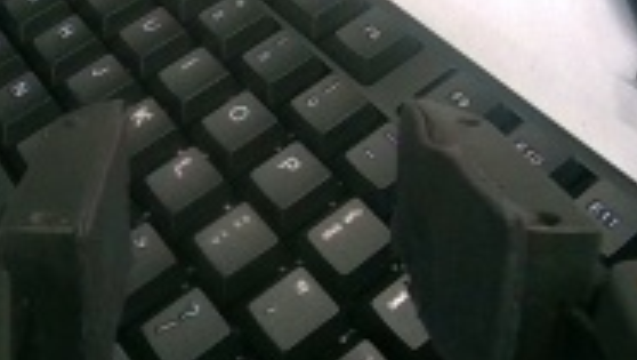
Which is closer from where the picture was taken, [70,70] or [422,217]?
[422,217]

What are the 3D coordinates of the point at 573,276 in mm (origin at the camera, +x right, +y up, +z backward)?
(24, -9, -78)

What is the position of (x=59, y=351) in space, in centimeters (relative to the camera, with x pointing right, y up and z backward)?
(-2.6, -1.8, -7.4)

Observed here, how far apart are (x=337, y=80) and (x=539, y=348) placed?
0.11 metres

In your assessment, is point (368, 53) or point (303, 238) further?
point (368, 53)

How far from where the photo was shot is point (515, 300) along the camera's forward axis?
0.256ft

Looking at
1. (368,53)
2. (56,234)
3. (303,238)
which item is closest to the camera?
(56,234)

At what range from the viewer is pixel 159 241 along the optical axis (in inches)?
6.09

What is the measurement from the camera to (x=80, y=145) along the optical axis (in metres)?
0.09

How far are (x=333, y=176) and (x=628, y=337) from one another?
97 mm

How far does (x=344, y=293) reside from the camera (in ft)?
0.50

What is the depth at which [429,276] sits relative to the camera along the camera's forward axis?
9.6 centimetres

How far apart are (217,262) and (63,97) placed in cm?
6.5

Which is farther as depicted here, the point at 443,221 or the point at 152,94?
the point at 152,94

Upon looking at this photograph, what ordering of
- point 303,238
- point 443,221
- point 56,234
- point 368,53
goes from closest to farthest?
point 56,234
point 443,221
point 303,238
point 368,53

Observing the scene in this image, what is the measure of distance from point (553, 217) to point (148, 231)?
9.8 cm

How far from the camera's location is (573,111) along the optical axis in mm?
202

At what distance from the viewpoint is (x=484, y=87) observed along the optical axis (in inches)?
6.88

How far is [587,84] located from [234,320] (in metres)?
0.12

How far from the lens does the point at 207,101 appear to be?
0.18m

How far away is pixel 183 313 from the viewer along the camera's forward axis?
0.481 feet

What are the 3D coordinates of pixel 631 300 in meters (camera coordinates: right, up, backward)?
(0.027, -0.011, -0.073)
